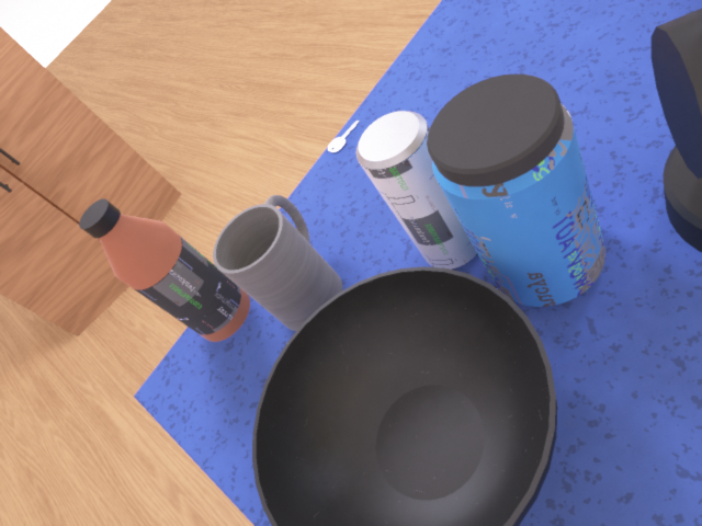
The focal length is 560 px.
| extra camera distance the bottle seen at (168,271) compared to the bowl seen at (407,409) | 6.6 centimeters |
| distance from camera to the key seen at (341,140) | 63.1 centimeters |
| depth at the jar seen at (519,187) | 30.8 centimeters |
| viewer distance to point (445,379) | 40.7 centimeters |
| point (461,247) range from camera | 44.0 centimeters |
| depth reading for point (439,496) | 36.4 centimeters |
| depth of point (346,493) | 38.3 centimeters |
